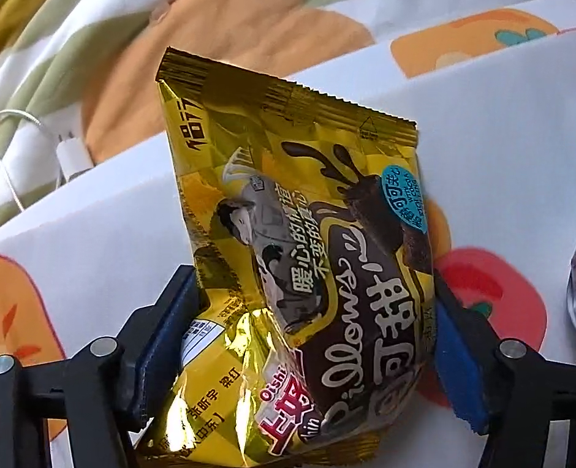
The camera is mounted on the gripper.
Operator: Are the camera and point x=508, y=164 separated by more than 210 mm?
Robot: Nope
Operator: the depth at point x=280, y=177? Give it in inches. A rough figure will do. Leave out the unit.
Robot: 4
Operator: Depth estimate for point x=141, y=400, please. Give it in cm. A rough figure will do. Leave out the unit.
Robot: 7
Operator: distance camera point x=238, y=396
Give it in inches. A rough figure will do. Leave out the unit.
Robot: 3
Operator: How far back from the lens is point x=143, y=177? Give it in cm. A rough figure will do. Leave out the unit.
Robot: 13
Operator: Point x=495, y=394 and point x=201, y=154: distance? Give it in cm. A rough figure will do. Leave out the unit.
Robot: 9
